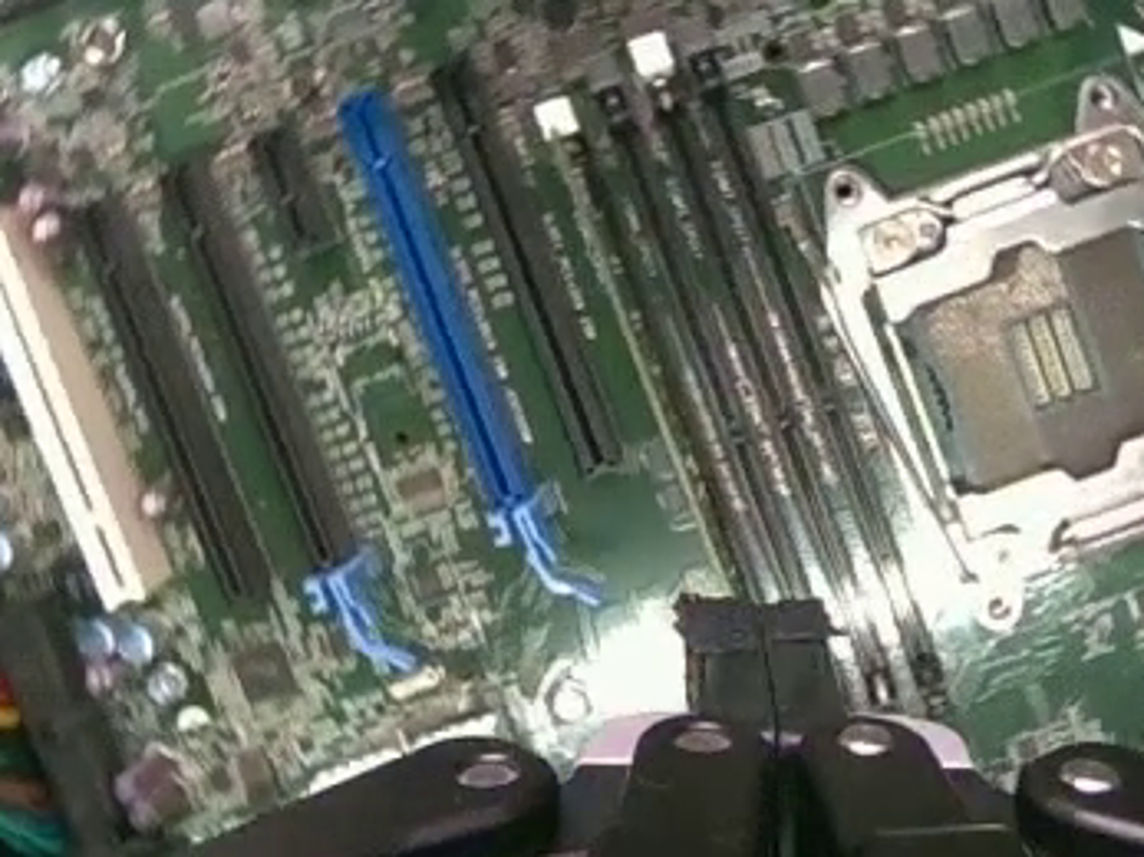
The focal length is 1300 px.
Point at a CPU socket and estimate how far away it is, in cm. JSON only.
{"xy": [1076, 393], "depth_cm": 27.1}
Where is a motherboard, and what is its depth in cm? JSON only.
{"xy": [878, 182], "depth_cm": 27.2}
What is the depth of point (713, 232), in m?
0.269
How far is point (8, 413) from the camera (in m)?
0.280
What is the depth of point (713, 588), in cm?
27.8
